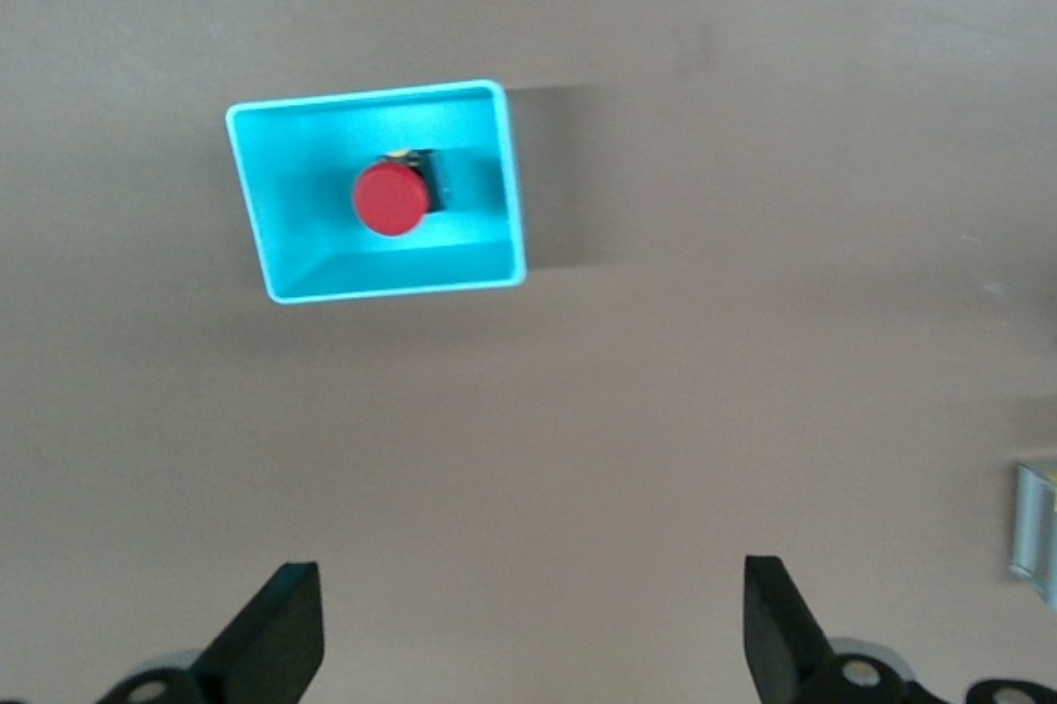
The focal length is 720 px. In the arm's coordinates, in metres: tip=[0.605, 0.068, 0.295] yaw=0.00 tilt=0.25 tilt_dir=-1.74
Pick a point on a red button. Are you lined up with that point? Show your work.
Red button: at (390, 196)
Going straight down, the gripper lands at: (585, 242)
Offset right in the picture ≈ -0.098 m
Offset up in the picture ≈ 0.046 m
Picture right, in the arm's axes = (cos(yaw), sin(yaw)) = (cos(0.00), sin(0.00)) = (1.000, 0.000)
Picture up, in the arm's axes = (-sin(yaw), cos(yaw)) = (0.000, 1.000)
Move = offset right × picture right + offset up × picture up = -0.098 × (1.000, 0.000) + 0.046 × (0.000, 1.000) = (-0.098, 0.046) m
Target = tip + move = (0.605, 0.068) + (-0.098, 0.046) = (0.507, 0.114) m
Distance to move = √((-0.098)² + 0.046²) = 0.108 m
Lined up (within 0.02 m)? 0.108 ≥ 0.02, so no
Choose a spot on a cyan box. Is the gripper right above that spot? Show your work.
Cyan box: at (278, 246)
Going straight down, the gripper lands at: (585, 242)
Offset right in the picture ≈ -0.171 m
Offset up in the picture ≈ 0.015 m
Picture right, in the arm's axes = (cos(yaw), sin(yaw)) = (cos(0.00), sin(0.00)) = (1.000, 0.000)
Picture up, in the arm's axes = (-sin(yaw), cos(yaw)) = (0.000, 1.000)
Move = offset right × picture right + offset up × picture up = -0.171 × (1.000, 0.000) + 0.015 × (0.000, 1.000) = (-0.171, 0.015) m
Target = tip + move = (0.605, 0.068) + (-0.171, 0.015) = (0.434, 0.083) m
Distance to move = √((-0.171)² + 0.015²) = 0.172 m
Lined up (within 0.02 m)? 0.172 ≥ 0.02, so no
